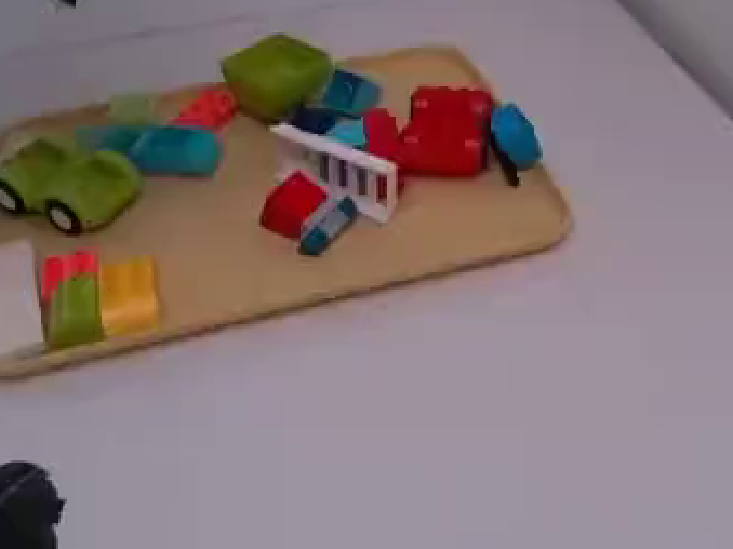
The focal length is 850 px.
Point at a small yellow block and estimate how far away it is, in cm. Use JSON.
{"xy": [132, 310], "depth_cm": 48.9}
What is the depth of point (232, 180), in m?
0.61
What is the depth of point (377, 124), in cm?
60.7
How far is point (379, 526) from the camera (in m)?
0.40
